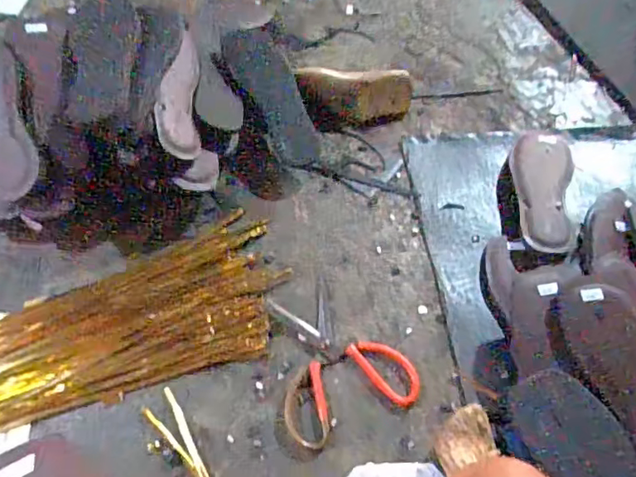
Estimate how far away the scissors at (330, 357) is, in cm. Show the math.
Edges: (266, 298), (331, 431)
Physical size parallel to the image plane: about 17.4 cm
Size in the image = sqrt((331 - 266)^2 + (431 - 298)^2) = 148 px
Focal length: about 530 px
Depth = focal length * physical size / size in the image = 530 * 17.4 / 148 = 62.3 cm
